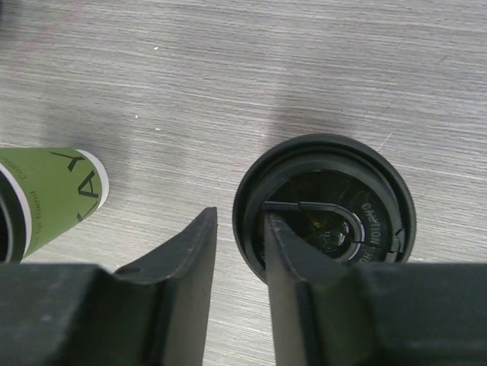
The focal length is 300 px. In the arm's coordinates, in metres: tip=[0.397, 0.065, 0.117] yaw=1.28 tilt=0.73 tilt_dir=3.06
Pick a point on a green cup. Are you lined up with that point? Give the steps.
Green cup: pixel (53, 187)
Spot straight below the gripper: (239, 218)
Offset right in the image: about -0.135 m
Offset up in the image: about 0.005 m
Image right, in the arm's axes = (cos(yaw), sin(yaw)) = (cos(1.28), sin(1.28)) = (0.287, 0.958)
Image up, in the arm's axes = (-sin(yaw), cos(yaw)) = (-0.958, 0.287)
Move = offset right * image right + offset up * image up = -0.135 * (0.287, 0.958) + 0.005 * (-0.958, 0.287) = (-0.044, -0.128) m
Goal = tip + move = (0.397, 0.065) + (-0.044, -0.128) = (0.353, -0.063) m
Distance to move = sqrt((-0.044)^2 + (-0.128)^2) = 0.135 m
Lined up (within 0.02 m)? 0.135 >= 0.02, so no
